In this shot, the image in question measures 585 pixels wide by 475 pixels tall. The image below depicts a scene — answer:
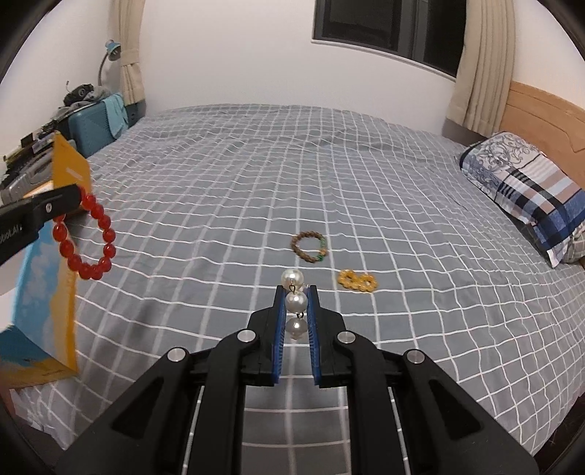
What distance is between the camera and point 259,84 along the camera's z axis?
3.033 ft

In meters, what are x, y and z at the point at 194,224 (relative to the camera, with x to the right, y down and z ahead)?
(-0.178, -0.023, 0.354)

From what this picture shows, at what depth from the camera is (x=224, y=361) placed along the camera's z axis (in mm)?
60

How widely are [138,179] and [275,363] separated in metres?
0.643

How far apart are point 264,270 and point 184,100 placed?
1.191 m

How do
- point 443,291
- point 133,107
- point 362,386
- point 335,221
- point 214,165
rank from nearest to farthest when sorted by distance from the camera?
point 362,386 → point 443,291 → point 335,221 → point 214,165 → point 133,107

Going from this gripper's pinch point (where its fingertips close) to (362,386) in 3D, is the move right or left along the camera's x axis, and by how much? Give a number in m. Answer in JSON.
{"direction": "right", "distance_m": 0.016}

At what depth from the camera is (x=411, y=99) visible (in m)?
0.910

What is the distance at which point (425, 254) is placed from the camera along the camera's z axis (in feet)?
1.125

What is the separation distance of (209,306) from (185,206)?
0.240 meters

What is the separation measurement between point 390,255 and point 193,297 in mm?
290

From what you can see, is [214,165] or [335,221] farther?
[214,165]

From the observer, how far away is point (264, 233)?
35.5cm

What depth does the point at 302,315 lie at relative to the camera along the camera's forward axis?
4.54 inches

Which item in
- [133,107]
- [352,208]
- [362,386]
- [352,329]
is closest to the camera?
[362,386]

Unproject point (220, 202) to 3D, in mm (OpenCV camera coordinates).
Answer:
(-154, -71, 419)

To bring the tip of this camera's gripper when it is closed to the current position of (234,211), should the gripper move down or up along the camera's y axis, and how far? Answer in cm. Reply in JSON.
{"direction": "up", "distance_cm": 8.6}

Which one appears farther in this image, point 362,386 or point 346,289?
point 346,289

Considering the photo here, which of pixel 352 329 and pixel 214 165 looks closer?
pixel 352 329

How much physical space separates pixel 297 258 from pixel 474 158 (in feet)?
2.904

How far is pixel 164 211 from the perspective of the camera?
0.376 m

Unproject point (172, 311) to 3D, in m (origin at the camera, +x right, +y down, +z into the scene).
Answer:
(-0.151, 0.087, 0.229)

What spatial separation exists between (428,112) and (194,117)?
1206mm

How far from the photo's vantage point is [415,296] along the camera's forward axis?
10.89 inches

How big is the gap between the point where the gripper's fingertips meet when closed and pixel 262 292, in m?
0.147

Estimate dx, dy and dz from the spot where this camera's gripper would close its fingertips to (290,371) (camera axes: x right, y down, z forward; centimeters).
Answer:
(-1.0, 9.7, 6.7)

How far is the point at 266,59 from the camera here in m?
0.837
